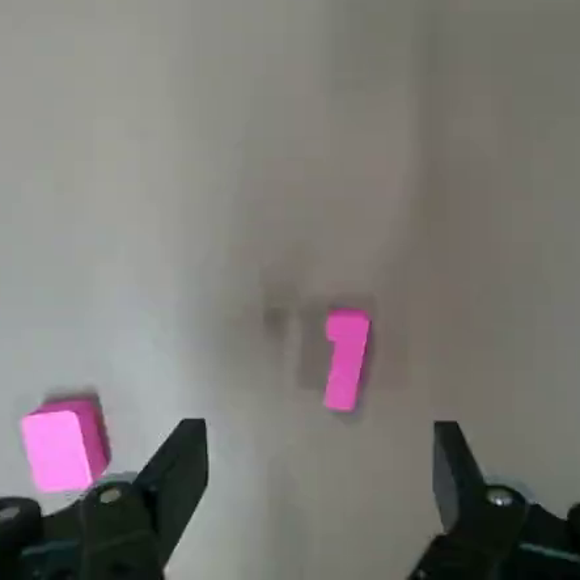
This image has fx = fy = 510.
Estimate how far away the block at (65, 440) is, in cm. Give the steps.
True span ≈ 3.8 cm
Edge pixels: (57, 397), (76, 491)
Apparent span = √((76 - 57)² + (491 - 397)²) = 96 px
Depth = focal length · true span / apparent span = 510 · 3.8 / 96 = 20.2 cm
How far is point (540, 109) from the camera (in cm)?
18.4
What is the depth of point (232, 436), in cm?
20.7
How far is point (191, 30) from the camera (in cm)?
18.3
